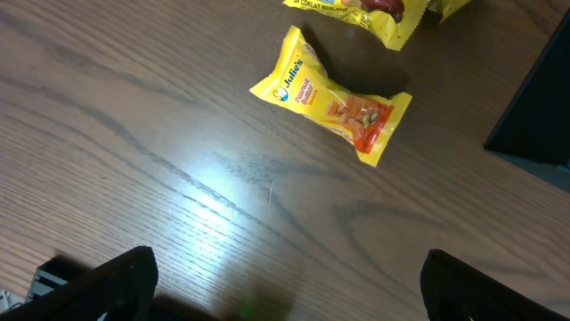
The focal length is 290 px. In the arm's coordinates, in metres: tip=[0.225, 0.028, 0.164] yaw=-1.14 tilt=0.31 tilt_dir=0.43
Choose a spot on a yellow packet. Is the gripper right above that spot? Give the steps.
Yellow packet: at (331, 107)
Where the gripper would land: (286, 170)
Error right in the picture ≈ 0.036 m
Error up in the picture ≈ 0.056 m
Picture right, in the arm's axes = (cos(yaw), sin(yaw)) = (cos(-1.14), sin(-1.14)) = (0.418, -0.909)
Picture up, in the arm's axes = (-sin(yaw), cos(yaw)) = (0.909, 0.418)
Move = error right · picture right + error up · picture up = 0.036 · (0.418, -0.909) + 0.056 · (0.909, 0.418) = (0.066, -0.009) m
Goal = tip + move = (0.225, 0.028) + (0.066, -0.009) = (0.291, 0.019) m
Distance to move = √(0.066² + (-0.009)²) = 0.067 m
Lined up (within 0.02 m)? 0.067 ≥ 0.02, so no
